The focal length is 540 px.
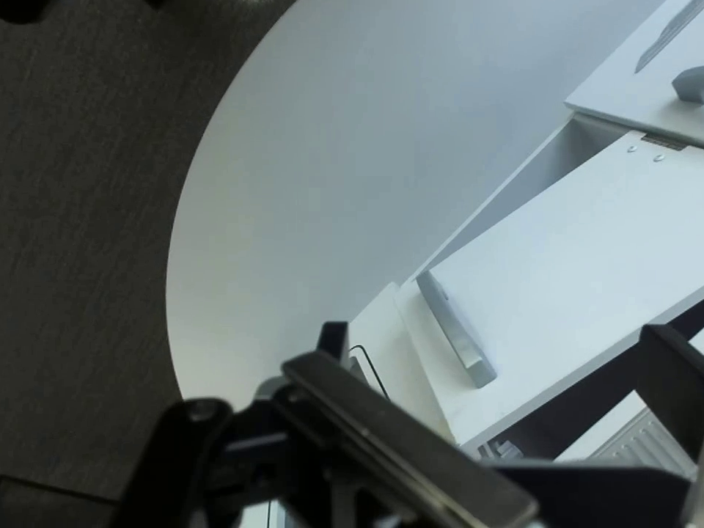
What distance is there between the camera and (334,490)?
0.095 meters

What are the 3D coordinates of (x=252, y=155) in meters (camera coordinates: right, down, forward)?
(-0.097, -0.107, 0.540)

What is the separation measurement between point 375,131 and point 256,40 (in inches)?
29.12

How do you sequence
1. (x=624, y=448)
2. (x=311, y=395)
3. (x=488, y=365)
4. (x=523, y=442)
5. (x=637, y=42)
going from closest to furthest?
1. (x=311, y=395)
2. (x=624, y=448)
3. (x=488, y=365)
4. (x=523, y=442)
5. (x=637, y=42)

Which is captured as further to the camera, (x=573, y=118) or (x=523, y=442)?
(x=573, y=118)

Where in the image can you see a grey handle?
[460, 333]

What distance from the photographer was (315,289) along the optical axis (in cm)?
60.2

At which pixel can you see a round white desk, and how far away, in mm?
(274, 221), 567 mm

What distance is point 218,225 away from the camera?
0.560 metres

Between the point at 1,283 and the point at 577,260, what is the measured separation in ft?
4.486

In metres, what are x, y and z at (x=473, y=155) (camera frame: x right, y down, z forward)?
(0.130, -0.117, 0.569)

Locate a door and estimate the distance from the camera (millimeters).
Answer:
(581,272), 330 millimeters

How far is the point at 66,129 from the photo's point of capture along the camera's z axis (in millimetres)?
1192

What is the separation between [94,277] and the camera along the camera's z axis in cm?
134.2

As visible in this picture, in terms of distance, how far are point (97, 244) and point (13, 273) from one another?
0.200 meters

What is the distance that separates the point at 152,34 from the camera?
113.7cm

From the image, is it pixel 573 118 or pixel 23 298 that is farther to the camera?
pixel 23 298

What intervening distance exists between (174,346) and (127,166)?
2.497 ft

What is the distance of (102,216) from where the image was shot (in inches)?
50.45

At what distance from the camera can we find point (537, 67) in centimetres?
54.4
